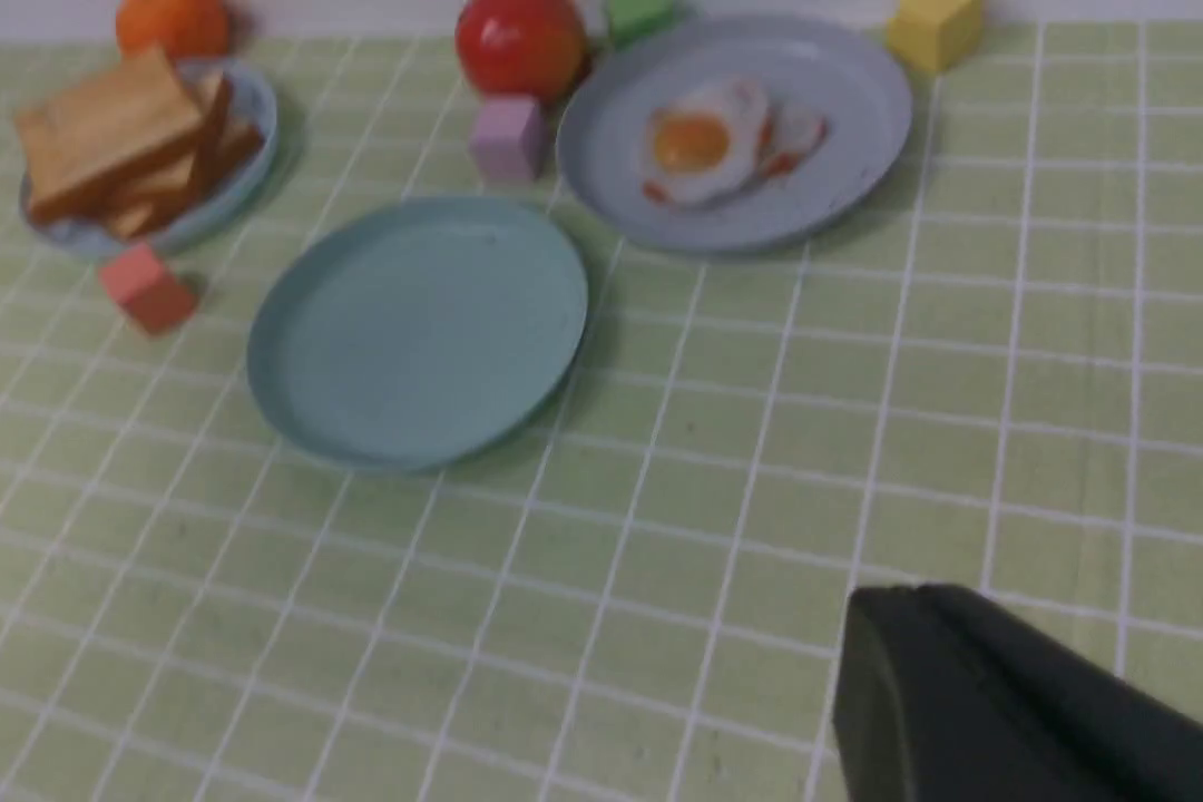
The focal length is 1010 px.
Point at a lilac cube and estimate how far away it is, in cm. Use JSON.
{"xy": [507, 137], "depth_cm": 56.5}
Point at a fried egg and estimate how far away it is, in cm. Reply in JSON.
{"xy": [710, 129], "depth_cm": 54.9}
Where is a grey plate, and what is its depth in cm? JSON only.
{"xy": [824, 68], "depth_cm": 56.6}
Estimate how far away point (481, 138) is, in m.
0.572
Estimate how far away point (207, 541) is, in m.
0.506
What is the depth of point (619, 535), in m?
0.449
